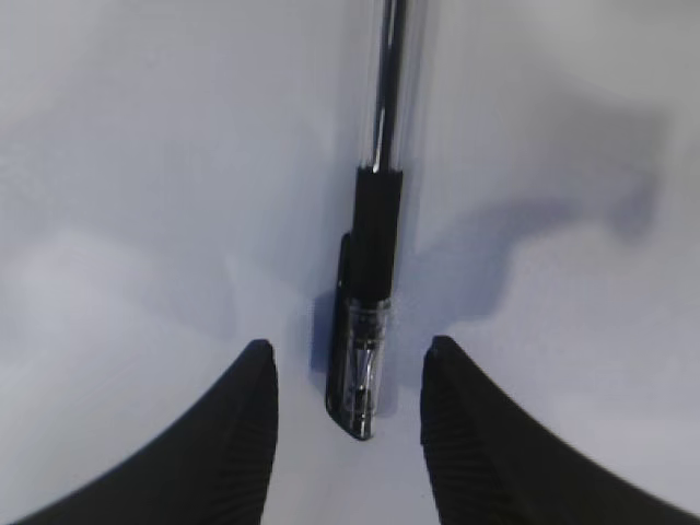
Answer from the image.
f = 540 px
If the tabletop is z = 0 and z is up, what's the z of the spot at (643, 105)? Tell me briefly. Measured up from the tabletop, the spot at (643, 105) is at 0.0 inches.
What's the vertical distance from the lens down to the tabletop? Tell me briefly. The camera is 4.8 inches above the tabletop.
